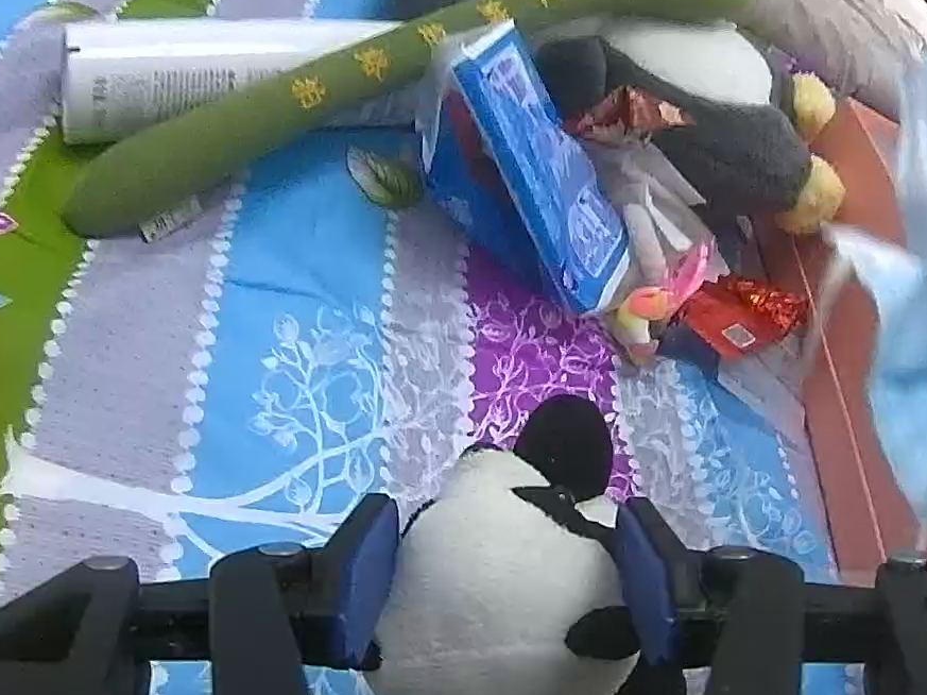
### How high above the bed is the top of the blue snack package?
Its top is 9.7 cm up.

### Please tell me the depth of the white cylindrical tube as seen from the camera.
It's 32.8 cm away.

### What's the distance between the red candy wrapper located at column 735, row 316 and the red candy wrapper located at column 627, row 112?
I'd say 12.9 cm.

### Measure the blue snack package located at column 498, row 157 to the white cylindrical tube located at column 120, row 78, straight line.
roughly 18.3 cm

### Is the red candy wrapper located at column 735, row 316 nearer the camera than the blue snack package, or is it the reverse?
The blue snack package is closer to the camera.

